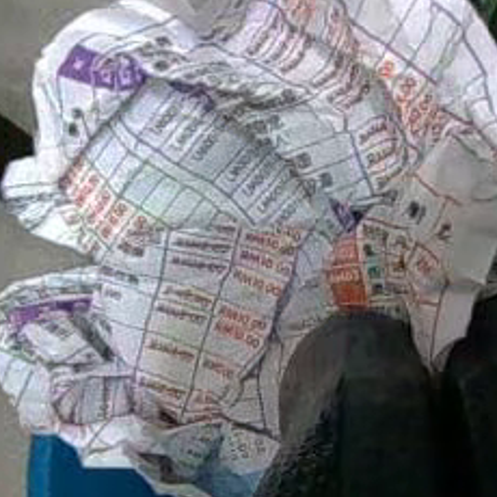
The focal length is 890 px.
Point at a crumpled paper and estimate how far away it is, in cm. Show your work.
Pixel: (266, 180)
Endpoints: (0, 381), (472, 9)
Size in pixels = √((472 - 0)² + (381 - 9)²) = 601 px
Physical size ≈ 8.0 cm
Distance = focal length × physical size / size in pixels = 890 × 8.0 / 601 = 11.8 cm
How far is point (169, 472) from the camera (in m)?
0.123
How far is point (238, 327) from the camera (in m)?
0.122
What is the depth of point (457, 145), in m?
0.104
